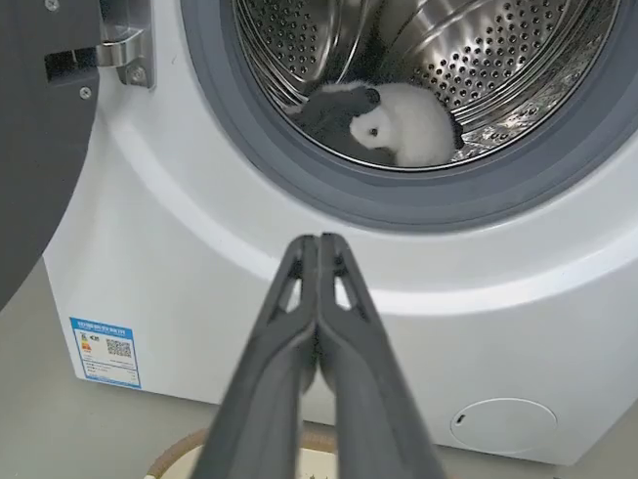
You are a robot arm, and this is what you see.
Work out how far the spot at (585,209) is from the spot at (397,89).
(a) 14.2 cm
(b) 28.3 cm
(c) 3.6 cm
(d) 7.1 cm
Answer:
(b) 28.3 cm
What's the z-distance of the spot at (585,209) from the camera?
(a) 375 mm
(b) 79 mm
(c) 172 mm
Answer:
(a) 375 mm
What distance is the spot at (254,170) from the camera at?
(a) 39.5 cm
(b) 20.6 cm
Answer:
(a) 39.5 cm
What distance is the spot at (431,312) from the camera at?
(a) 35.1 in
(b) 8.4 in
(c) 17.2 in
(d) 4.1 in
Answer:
(c) 17.2 in
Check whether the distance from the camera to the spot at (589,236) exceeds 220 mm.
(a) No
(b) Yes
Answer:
(b) Yes
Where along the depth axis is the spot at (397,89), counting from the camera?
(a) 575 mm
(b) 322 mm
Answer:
(a) 575 mm
